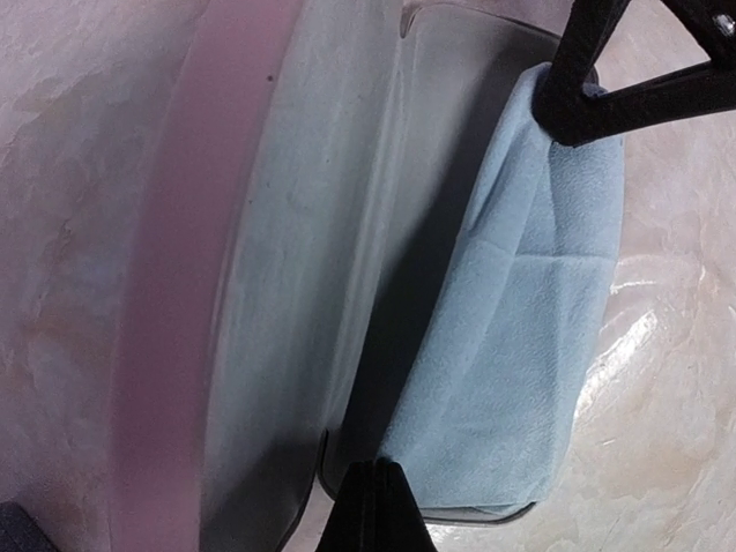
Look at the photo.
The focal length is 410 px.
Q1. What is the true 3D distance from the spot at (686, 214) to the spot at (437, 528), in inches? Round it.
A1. About 6 inches, straight-line.

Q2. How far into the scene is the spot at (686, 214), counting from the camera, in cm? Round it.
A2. 13 centimetres, roughly.

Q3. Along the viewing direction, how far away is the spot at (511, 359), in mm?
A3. The camera is 109 millimetres from the spot at (511, 359).

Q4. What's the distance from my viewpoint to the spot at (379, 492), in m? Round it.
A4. Looks like 0.08 metres.

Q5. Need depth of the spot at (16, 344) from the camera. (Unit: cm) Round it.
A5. Its depth is about 11 centimetres.

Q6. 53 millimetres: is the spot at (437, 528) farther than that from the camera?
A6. Yes.

